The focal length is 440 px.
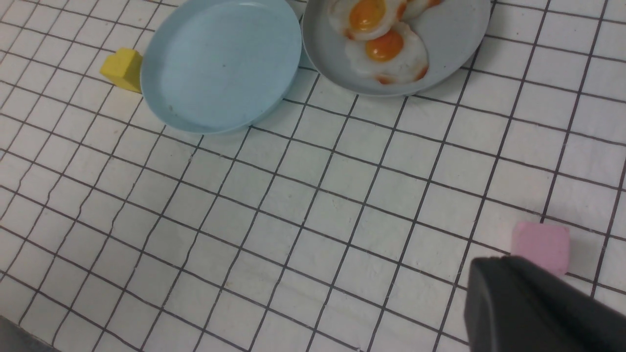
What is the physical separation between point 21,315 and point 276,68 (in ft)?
1.211

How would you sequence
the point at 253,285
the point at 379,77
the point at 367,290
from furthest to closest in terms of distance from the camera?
the point at 379,77 → the point at 253,285 → the point at 367,290

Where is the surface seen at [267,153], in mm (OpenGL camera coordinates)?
(-56, 31, -451)

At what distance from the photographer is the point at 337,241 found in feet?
1.327

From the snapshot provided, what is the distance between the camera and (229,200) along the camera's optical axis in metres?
0.444

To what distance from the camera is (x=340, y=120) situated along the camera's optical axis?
0.445 metres

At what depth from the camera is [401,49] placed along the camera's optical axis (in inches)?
17.61

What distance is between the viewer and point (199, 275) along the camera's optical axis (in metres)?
0.425

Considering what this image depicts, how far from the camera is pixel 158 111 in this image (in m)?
0.487

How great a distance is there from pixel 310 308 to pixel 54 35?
0.498 meters

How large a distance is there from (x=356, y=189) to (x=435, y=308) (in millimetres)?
126

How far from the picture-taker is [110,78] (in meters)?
0.501

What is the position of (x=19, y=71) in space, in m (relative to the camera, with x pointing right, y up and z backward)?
(-0.395, 0.148, -0.579)

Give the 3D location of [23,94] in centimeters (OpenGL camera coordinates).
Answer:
(-37.8, 11.4, -56.3)

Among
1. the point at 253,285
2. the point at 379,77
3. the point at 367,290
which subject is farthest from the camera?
the point at 379,77

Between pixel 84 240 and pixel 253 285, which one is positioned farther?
pixel 84 240

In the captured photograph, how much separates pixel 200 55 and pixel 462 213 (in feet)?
1.114

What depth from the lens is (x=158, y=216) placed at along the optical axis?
17.99 inches

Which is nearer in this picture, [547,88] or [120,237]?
[547,88]

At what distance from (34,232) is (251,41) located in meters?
0.318

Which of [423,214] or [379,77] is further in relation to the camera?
[379,77]

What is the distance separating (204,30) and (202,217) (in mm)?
229

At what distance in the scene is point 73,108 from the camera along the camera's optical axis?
21.02 inches
